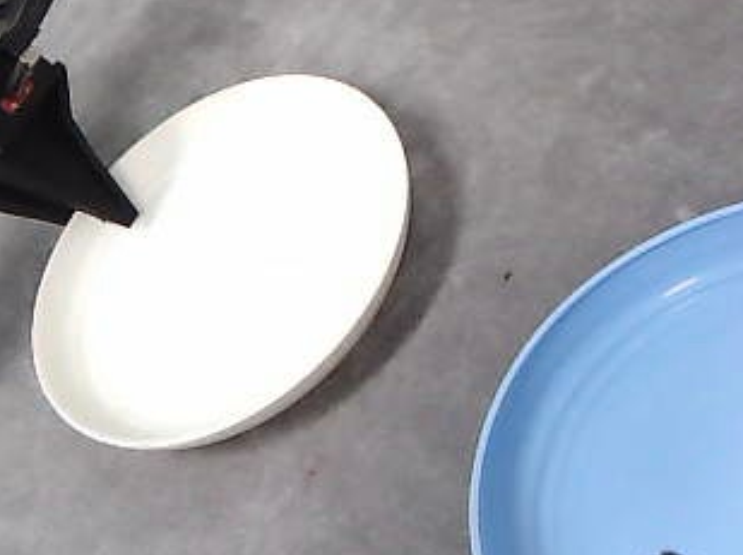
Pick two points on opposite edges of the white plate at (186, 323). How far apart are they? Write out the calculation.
True size ≈ 19.2 cm
Edges: (67, 421), (379, 110)
Size in pixels = √((379 − 67)² + (421 − 110)²) = 441 px
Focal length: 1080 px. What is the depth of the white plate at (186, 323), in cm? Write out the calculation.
Distance = focal length × true size / size in pixels = 1080 × 19.2 / 441 = 47.0 cm
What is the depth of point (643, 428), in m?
0.352
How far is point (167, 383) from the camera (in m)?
0.482
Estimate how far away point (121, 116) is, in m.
0.623
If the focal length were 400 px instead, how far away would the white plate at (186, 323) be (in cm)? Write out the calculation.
Distance = focal length × true size / size in pixels = 400 × 19.2 / 441 = 17.4 cm
